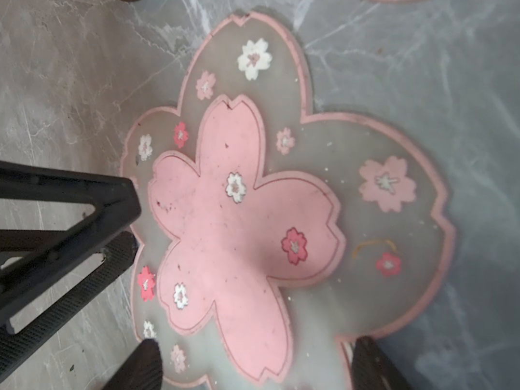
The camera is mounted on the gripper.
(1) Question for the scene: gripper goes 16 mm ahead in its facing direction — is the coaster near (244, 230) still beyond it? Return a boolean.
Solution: true
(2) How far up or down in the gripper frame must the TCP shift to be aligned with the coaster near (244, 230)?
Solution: up: 13 mm
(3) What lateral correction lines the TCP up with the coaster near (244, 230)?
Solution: left: 3 mm
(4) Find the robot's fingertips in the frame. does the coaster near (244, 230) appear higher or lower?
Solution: higher
